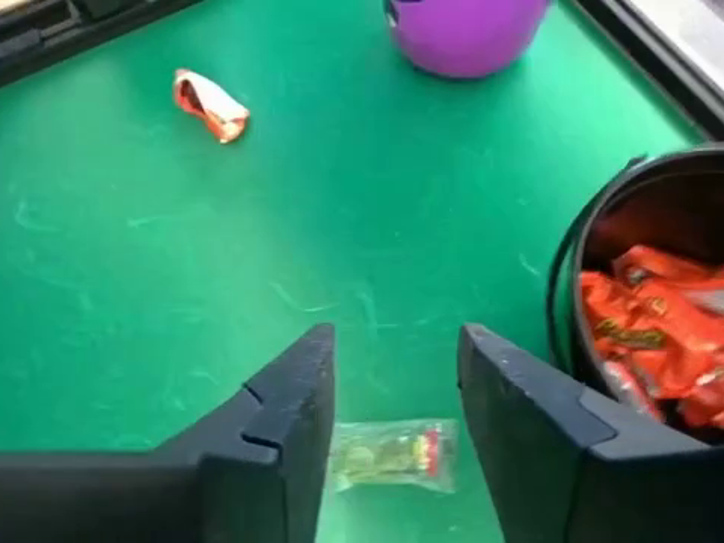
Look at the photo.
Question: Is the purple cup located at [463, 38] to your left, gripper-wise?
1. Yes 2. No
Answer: 2.

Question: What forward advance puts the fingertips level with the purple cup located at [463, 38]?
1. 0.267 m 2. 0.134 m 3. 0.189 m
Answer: 1.

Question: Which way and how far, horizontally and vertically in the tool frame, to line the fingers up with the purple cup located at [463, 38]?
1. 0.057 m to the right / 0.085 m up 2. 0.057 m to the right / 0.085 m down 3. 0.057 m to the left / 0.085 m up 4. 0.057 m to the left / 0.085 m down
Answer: 1.

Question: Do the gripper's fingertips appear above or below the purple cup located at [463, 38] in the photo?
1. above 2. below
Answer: 2.

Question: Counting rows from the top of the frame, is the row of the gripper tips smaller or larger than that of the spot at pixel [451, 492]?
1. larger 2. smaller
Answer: 2.

